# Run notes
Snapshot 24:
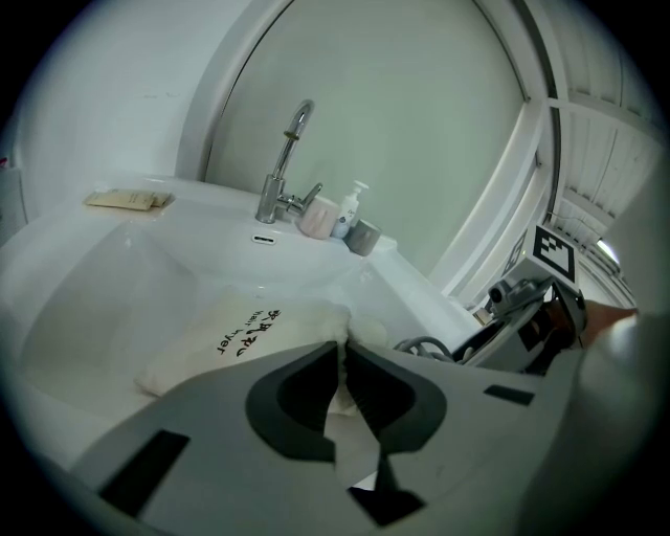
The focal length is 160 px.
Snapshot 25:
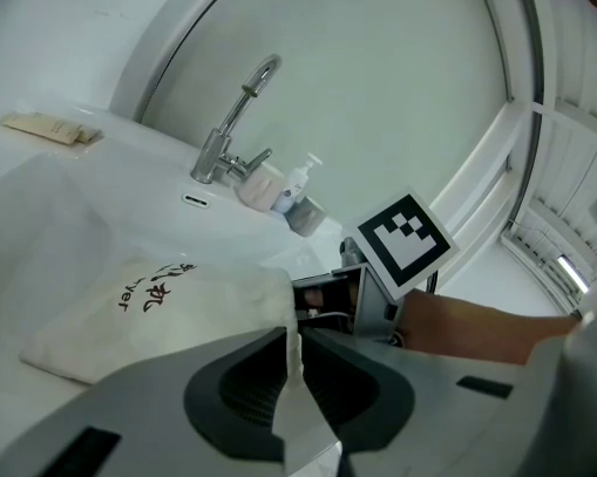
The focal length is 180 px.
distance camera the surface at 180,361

roughly 5.4cm

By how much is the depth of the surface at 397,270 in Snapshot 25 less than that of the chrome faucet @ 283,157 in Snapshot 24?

17.4cm

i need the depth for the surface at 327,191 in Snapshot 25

roughly 72.4cm

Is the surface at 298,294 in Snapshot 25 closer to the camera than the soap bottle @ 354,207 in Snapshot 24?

yes

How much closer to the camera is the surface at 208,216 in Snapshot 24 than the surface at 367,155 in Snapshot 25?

41.5cm

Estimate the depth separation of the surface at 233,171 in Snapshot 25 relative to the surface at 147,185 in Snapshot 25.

roughly 9.1cm

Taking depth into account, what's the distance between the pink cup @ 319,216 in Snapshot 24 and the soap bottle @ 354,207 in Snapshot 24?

roughly 11.6cm

